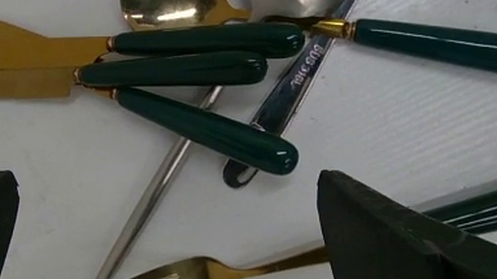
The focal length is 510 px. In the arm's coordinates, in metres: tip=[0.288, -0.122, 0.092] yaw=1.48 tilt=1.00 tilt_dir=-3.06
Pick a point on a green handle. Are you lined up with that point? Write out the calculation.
Green handle: pixel (264, 151)
Going straight down, the gripper lands at: (215, 177)
Error right in the image ≈ 0.024 m
Error up in the image ≈ 0.011 m
Image right, in the arm's axes = (cos(yaw), sin(yaw)) = (cos(1.48), sin(1.48)) = (0.091, 0.996)
Image up, in the arm's axes = (-sin(yaw), cos(yaw)) = (-0.996, 0.091)
Move = error right * image right + error up * image up = 0.024 * (0.091, 0.996) + 0.011 * (-0.996, 0.091) = (-0.009, 0.025) m
Target = tip + move = (0.288, -0.122) + (-0.009, 0.025) = (0.279, -0.097) m
Length of the move = sqrt((-0.009)^2 + 0.025^2) = 0.027 m
Lined up (within 0.02 m)? 0.027 >= 0.02, so no
